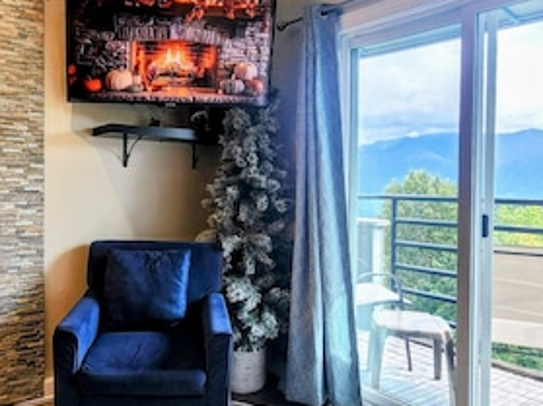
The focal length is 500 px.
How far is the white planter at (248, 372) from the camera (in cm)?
285.0
